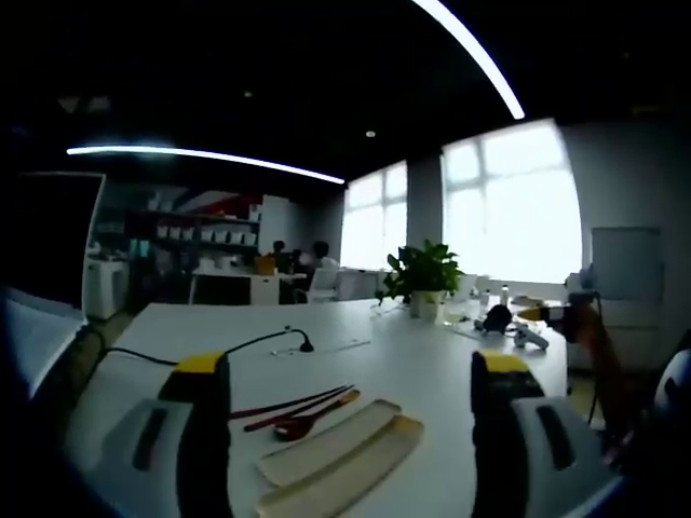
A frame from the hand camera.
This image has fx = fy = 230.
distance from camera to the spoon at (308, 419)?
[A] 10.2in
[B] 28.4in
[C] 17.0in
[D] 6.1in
A
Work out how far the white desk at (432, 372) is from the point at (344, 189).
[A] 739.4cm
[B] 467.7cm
B
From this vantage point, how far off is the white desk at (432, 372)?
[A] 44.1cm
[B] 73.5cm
A
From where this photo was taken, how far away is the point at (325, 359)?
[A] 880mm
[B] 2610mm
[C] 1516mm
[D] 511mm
D
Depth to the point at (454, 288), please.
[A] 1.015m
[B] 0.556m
A
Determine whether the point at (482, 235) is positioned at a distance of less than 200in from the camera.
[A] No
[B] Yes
B
